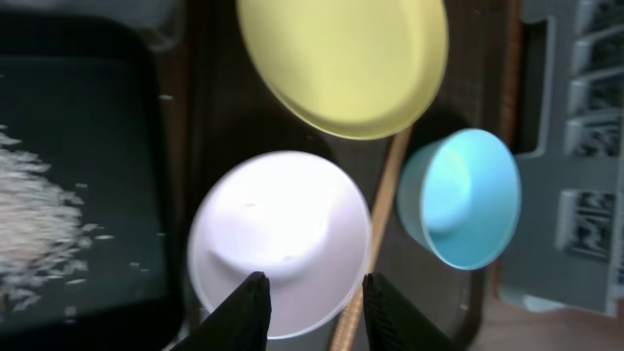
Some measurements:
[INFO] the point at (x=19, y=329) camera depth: 7.2 in
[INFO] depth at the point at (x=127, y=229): 8.0 in
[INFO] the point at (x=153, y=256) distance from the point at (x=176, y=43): 5.6 in
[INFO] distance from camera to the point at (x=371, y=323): 3.3 in
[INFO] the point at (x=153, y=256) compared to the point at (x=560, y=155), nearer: The point at (x=153, y=256)
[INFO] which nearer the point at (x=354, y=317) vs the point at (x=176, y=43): The point at (x=176, y=43)
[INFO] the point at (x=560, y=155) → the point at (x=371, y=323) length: 13.2 in
